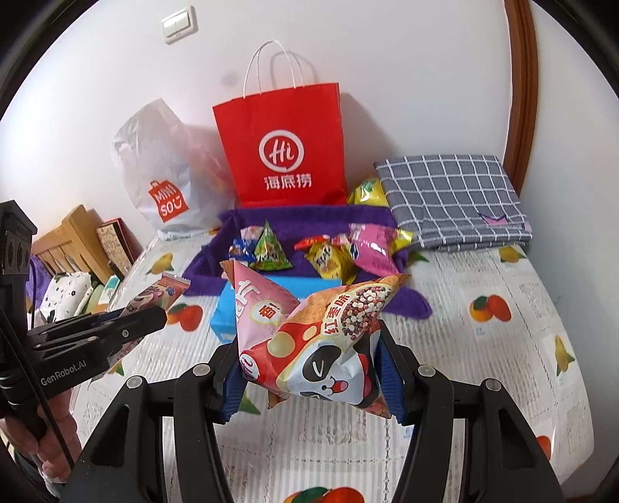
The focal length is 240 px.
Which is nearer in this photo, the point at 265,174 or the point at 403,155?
the point at 265,174

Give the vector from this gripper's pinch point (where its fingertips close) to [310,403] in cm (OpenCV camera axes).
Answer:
(-0.6, 12.0, 10.6)

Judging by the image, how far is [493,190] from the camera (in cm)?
41.5

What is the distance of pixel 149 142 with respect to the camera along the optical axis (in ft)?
1.051

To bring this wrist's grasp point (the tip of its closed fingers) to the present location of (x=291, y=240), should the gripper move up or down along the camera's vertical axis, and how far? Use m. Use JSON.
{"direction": "up", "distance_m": 0.080}

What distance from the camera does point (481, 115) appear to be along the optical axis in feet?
1.259

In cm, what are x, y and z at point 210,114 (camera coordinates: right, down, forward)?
(-24.2, -34.7, 43.7)

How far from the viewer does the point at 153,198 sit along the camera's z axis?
0.438 metres

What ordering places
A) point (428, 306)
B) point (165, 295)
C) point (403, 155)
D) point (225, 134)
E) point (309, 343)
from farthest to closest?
point (403, 155) > point (225, 134) > point (428, 306) > point (165, 295) > point (309, 343)

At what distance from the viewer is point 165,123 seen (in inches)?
13.02

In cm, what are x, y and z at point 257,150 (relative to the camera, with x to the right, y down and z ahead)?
(-10.6, -21.0, 39.8)

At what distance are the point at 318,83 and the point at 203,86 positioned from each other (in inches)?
10.29

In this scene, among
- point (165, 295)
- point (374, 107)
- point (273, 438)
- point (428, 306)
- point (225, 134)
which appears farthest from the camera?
point (374, 107)

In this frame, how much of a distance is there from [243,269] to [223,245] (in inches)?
13.98

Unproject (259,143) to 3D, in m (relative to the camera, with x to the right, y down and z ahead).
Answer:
(-0.100, -0.219, 0.388)

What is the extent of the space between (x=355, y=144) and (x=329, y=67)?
0.630 ft

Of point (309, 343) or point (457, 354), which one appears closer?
point (309, 343)

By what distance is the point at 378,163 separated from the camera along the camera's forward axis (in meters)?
0.474

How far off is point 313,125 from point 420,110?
26.5cm

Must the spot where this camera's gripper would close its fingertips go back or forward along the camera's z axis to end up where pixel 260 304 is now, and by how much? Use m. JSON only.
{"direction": "back", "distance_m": 0.034}

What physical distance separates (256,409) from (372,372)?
0.212m

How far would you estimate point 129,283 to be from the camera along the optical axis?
41.6 cm

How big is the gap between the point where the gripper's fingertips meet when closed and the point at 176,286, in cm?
11.7

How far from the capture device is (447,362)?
24.5cm

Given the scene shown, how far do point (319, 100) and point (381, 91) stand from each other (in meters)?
0.175

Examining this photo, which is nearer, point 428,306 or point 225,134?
point 428,306

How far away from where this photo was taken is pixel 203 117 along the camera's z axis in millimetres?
439
